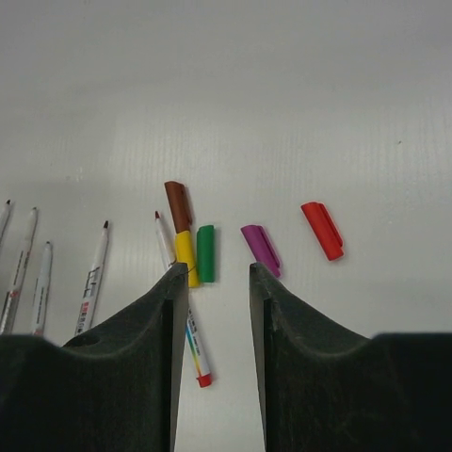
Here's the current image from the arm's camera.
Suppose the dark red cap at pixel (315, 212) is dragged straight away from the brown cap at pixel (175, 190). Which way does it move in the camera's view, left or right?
right

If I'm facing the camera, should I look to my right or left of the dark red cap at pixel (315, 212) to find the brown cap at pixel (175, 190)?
right

